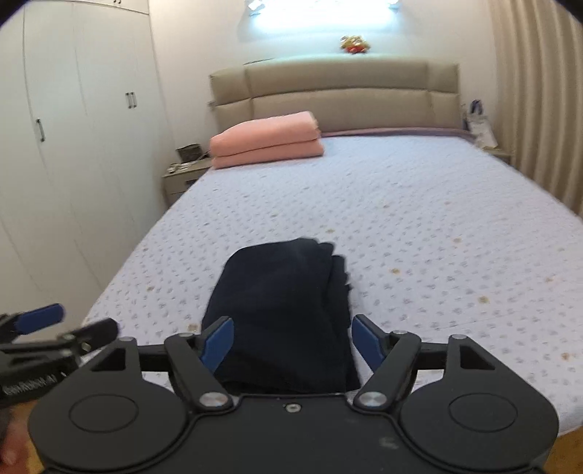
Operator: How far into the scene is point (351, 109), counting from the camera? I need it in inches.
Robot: around 67.9 inches
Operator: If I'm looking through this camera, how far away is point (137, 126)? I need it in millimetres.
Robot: around 1609 millimetres
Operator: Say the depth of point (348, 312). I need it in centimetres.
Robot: around 45.0 centimetres
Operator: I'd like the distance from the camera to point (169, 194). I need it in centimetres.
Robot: around 200.3 centimetres
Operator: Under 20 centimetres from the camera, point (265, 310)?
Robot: no
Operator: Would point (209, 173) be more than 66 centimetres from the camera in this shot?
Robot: yes
